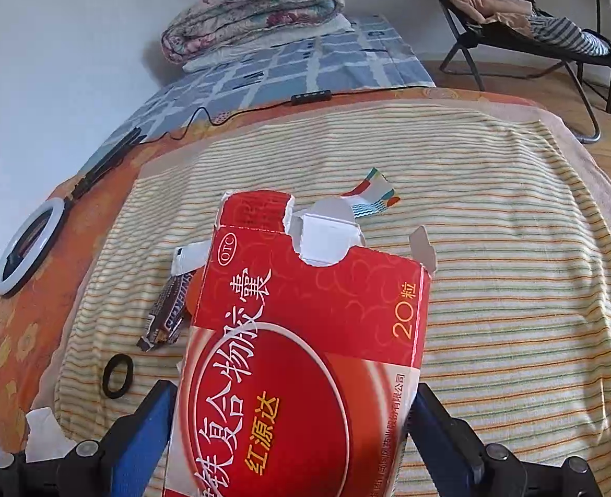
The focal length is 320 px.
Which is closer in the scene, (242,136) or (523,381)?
(523,381)

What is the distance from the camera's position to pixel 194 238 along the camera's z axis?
1.030 ft

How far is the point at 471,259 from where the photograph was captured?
0.23 m

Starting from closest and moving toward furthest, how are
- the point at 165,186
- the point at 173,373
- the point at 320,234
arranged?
1. the point at 320,234
2. the point at 173,373
3. the point at 165,186

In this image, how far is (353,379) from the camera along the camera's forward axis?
8.9 cm

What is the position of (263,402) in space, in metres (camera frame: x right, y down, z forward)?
(-0.012, 0.045, 0.087)

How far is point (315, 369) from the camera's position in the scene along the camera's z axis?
9.0 centimetres

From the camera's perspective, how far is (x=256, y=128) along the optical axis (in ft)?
1.42

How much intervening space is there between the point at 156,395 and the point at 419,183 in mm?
278

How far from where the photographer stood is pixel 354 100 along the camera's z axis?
1.565 ft

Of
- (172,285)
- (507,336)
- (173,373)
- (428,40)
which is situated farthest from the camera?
(428,40)

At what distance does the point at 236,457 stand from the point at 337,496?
34 millimetres

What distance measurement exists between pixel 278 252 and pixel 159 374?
0.19 m

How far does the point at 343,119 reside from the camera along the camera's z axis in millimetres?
391

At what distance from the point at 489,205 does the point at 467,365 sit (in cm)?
15.3

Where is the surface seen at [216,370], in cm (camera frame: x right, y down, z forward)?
(-2.7, 3.7, 9.0)

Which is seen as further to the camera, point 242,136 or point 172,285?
point 242,136

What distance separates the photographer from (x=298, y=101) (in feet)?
1.67

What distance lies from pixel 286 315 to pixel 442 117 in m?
0.37

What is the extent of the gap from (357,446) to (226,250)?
2.92 inches

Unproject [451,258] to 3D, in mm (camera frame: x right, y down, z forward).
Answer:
(113, 5, 231)

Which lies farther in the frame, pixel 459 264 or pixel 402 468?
pixel 459 264

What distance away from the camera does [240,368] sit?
90mm
